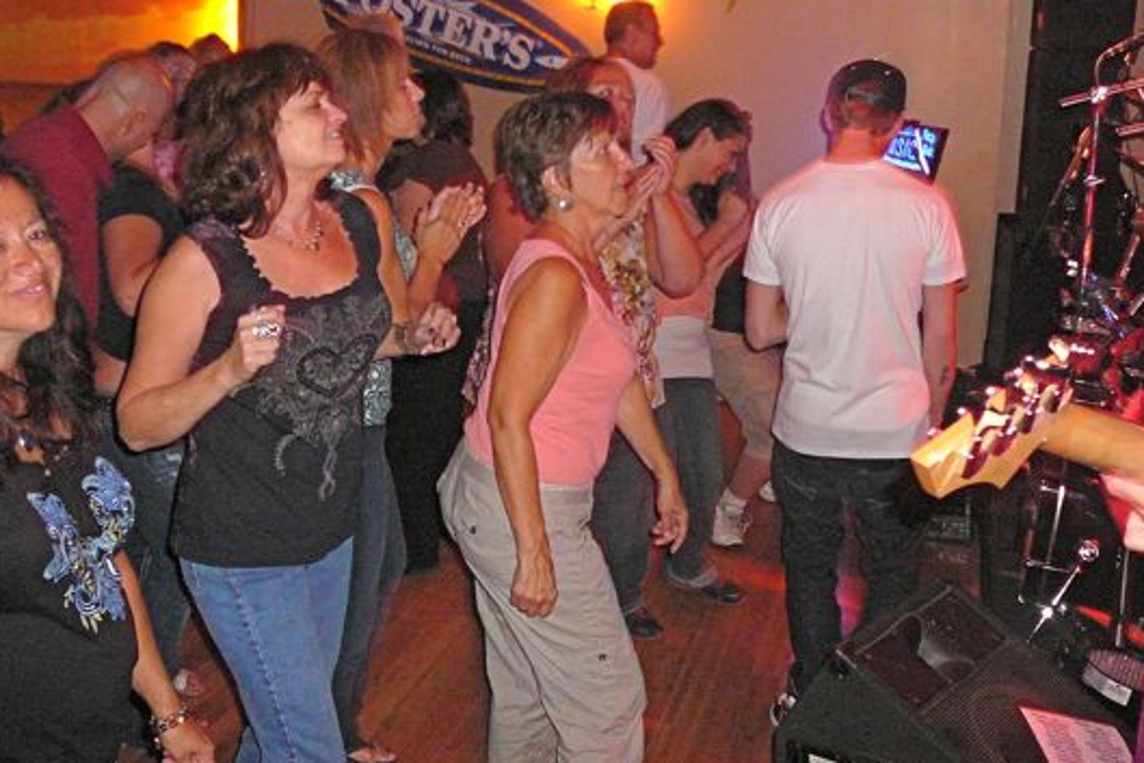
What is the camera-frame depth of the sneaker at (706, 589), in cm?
458.9
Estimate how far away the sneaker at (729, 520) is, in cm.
516.1
